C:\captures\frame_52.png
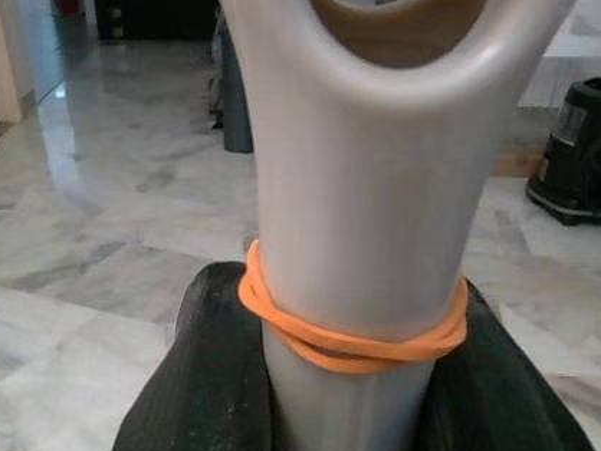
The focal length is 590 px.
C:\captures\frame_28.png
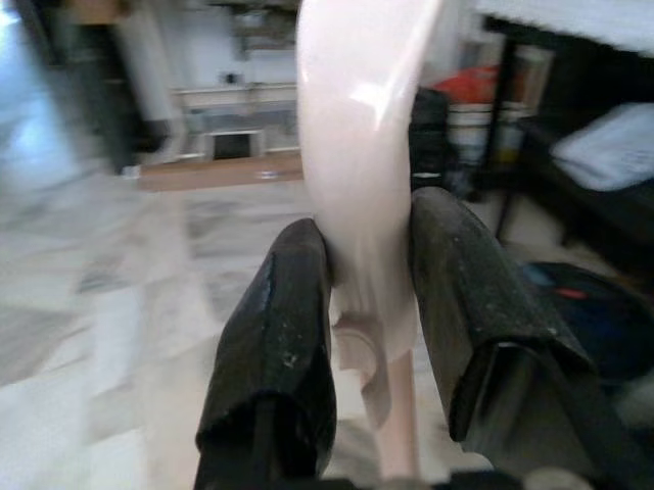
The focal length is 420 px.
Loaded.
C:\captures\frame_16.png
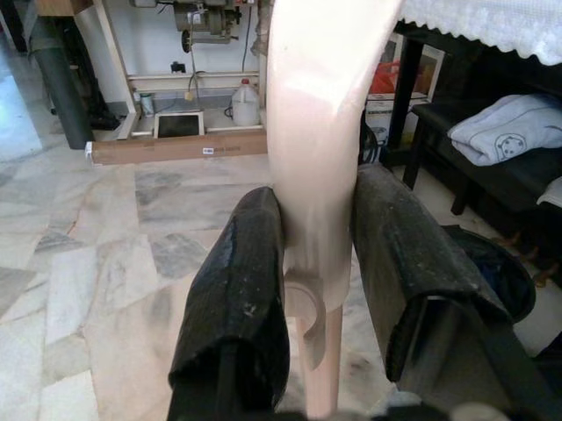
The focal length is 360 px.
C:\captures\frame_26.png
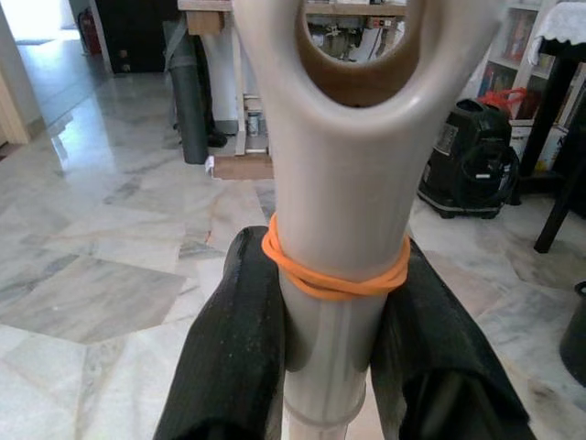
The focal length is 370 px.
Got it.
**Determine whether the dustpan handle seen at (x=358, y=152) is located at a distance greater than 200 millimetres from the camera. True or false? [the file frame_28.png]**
false

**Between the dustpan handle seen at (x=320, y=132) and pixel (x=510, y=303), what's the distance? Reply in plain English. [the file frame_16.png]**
Just about 838 millimetres.

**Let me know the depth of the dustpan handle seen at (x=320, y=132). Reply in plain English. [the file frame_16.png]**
Somewhere near 76 millimetres.

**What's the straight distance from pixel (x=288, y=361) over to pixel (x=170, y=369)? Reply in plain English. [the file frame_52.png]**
~14 millimetres

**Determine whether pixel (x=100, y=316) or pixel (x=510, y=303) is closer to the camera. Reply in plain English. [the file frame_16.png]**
Pixel (x=510, y=303) is the nearer one.

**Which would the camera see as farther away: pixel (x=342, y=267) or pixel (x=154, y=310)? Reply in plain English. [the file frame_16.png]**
Pixel (x=154, y=310).

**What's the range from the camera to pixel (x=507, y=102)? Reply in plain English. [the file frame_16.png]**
861 millimetres, roughly.

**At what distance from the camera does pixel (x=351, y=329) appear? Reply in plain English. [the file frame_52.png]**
That's 59 millimetres.

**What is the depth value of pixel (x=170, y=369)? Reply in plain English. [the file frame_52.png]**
Its depth is about 67 millimetres.

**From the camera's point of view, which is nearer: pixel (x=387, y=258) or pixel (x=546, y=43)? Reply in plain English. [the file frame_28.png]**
Pixel (x=387, y=258), I think.

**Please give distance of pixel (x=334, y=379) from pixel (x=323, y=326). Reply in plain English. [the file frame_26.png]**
They're about 20 millimetres apart.

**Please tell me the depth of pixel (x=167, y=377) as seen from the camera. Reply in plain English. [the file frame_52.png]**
Pixel (x=167, y=377) sits about 66 millimetres away.

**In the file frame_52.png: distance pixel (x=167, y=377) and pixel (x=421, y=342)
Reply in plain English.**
Estimated: 29 millimetres.

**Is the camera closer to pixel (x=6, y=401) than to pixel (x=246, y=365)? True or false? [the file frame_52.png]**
false

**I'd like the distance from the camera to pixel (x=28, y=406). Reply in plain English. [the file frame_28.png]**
Somewhere near 922 millimetres.

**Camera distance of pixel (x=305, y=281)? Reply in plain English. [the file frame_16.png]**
That's 95 millimetres.

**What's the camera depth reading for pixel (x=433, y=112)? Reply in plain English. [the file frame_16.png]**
1048 millimetres or so.

